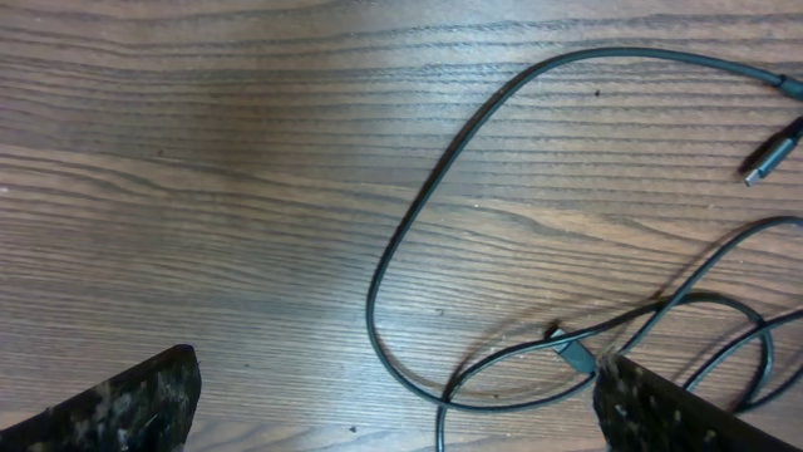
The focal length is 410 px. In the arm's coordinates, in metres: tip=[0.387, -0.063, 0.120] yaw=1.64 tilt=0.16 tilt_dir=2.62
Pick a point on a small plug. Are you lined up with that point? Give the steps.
Small plug: at (776, 148)
Spot straight below the gripper: (380, 214)
Error right in the image ≈ 0.210 m
Error up in the image ≈ 0.034 m
Image right, in the arm's axes = (cos(yaw), sin(yaw)) = (cos(1.64), sin(1.64)) = (-0.069, 0.998)
Image up, in the arm's axes = (-sin(yaw), cos(yaw)) = (-0.998, -0.069)
Move = error right * image right + error up * image up = 0.210 * (-0.069, 0.998) + 0.034 * (-0.998, -0.069) = (-0.048, 0.207) m
New position = tip + move = (0.387, -0.063) + (-0.048, 0.207) = (0.339, 0.144) m
Distance to move = sqrt((-0.048)^2 + 0.207^2) = 0.212 m
Lined up (within 0.02 m)? 0.212 >= 0.02, so no
